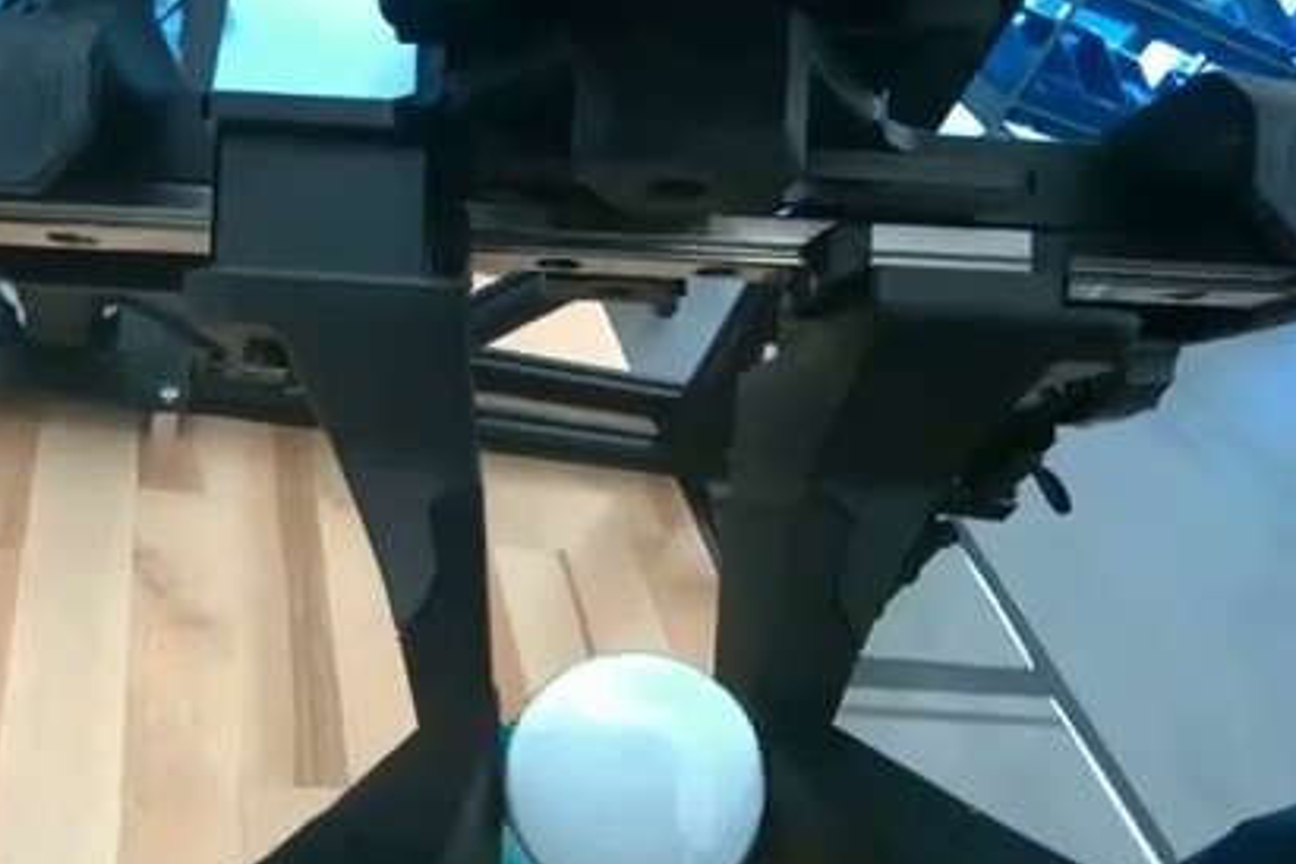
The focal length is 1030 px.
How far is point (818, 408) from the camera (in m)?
0.119
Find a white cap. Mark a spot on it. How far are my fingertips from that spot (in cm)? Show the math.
Where the fingertips would meet: pixel (621, 724), depth ≈ 11.0 cm
White cap: pixel (635, 770), depth ≈ 8.8 cm
Ahead = object depth - fingertip depth = 8.8 - 11.0 = -2.2 cm
Right of the fingertips ≈ -0.1 cm
Down from the fingertips ≈ 0.0 cm
Distance = sqrt(ahead^2 + right^2 + down^2) = sqrt((-2.2)^2 + (-0.1)^2 + 0.0^2) = 2.2 cm
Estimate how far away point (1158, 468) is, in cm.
295.2
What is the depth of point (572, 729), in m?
0.090
